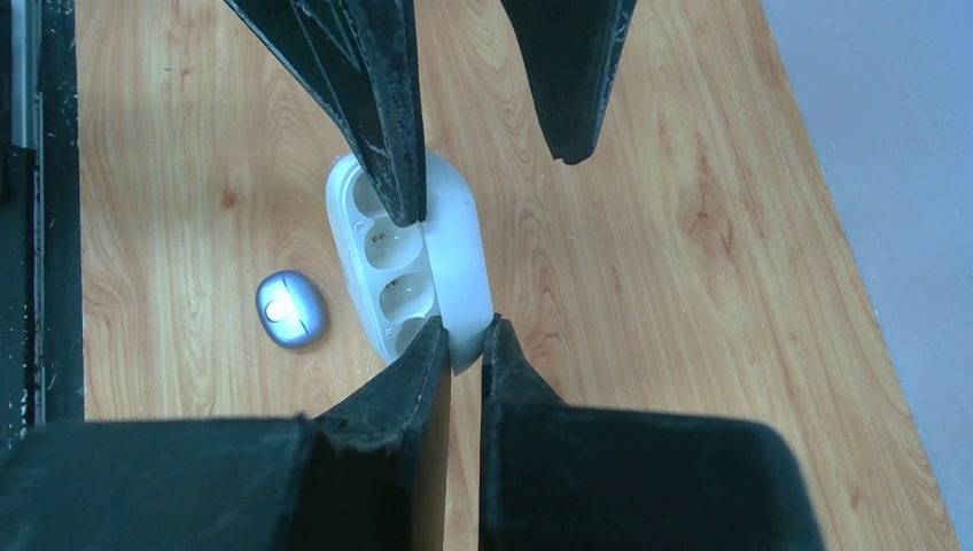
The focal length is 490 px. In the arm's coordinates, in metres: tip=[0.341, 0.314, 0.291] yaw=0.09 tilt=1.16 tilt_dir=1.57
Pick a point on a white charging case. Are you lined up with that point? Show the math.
White charging case: at (460, 247)
Going straight down, the gripper lands at: (414, 383)
Gap right in the picture ≈ -0.006 m (measured in the arm's xy plane; from this camera angle, the point appears right of the landing spot)
Gap up in the picture ≈ 0.017 m
Picture right, in the arm's axes = (cos(yaw), sin(yaw)) = (cos(0.09), sin(0.09)) = (0.996, 0.090)
Picture up, in the arm's axes = (-sin(yaw), cos(yaw)) = (-0.090, 0.996)
Move = gap right × picture right + gap up × picture up = -0.006 × (0.996, 0.090) + 0.017 × (-0.090, 0.996) = (-0.008, 0.016) m
Target = tip + move = (0.341, 0.314) + (-0.008, 0.016) = (0.333, 0.330) m
Length of the move = √((-0.008)² + 0.016²) = 0.018 m
Lined up (within 0.02 m)? 0.018 < 0.02, so yes
